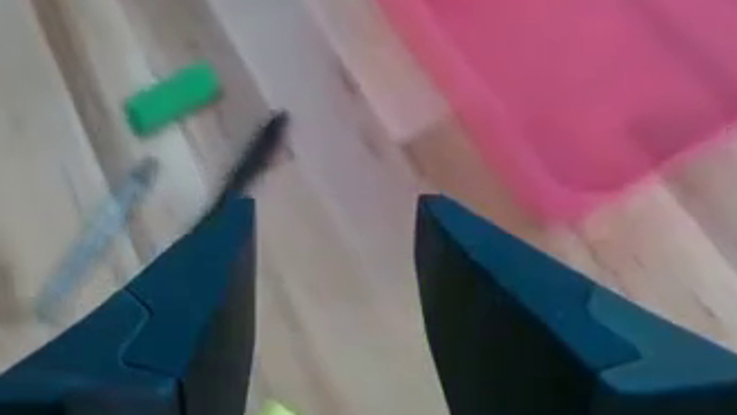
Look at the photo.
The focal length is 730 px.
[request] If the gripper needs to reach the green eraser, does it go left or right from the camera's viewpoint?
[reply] left
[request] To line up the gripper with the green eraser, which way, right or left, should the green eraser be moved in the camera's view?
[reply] right
